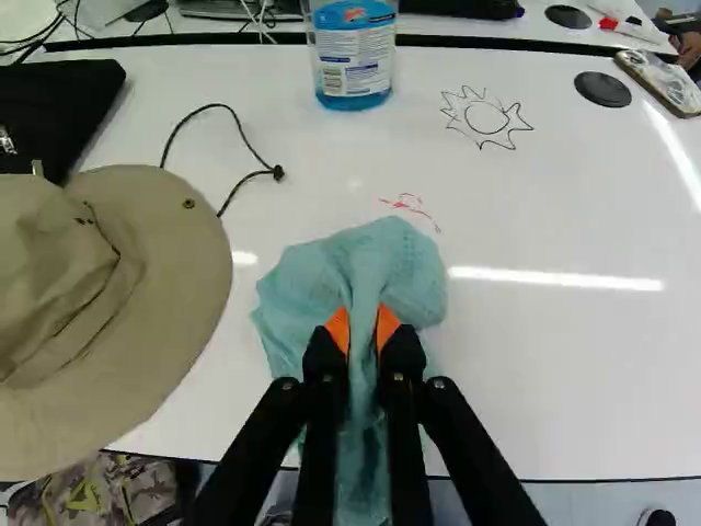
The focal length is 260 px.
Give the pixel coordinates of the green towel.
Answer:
(400, 269)

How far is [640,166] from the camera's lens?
0.334 metres

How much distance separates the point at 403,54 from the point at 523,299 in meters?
0.439

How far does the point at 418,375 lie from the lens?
0.416ft

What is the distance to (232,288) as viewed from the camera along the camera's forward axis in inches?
10.56

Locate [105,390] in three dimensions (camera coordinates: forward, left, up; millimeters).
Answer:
(215, 215, -101)

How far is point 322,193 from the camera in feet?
1.040

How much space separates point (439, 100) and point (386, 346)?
15.80 inches

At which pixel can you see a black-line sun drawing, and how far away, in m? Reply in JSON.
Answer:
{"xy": [484, 119], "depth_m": 0.369}

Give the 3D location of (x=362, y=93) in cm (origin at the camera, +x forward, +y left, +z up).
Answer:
(35.4, -0.3, 24.2)

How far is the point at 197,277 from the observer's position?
26.5 centimetres

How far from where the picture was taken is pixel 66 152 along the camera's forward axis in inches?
12.74

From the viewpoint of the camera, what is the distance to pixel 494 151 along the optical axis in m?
0.344

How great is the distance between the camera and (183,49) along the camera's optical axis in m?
0.444

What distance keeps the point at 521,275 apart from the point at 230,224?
1.067 feet

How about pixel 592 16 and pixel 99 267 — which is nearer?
pixel 99 267

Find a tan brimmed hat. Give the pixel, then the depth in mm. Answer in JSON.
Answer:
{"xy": [181, 269], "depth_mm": 267}

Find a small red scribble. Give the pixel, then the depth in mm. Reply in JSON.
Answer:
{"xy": [408, 204], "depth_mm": 311}

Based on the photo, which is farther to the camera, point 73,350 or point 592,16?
point 592,16

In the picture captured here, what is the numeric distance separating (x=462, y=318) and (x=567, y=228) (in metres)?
0.172

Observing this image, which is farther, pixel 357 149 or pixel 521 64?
pixel 521 64
